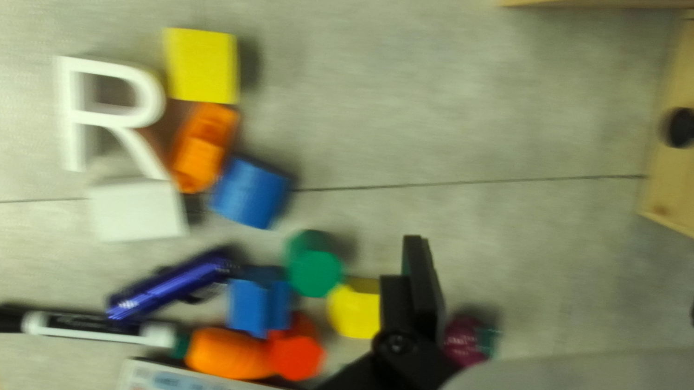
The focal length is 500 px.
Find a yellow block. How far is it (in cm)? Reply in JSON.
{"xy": [200, 50], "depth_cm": 28.5}
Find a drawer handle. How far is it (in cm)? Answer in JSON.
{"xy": [689, 125], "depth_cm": 36.6}
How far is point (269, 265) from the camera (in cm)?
38.0
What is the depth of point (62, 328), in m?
0.34
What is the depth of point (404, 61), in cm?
35.1
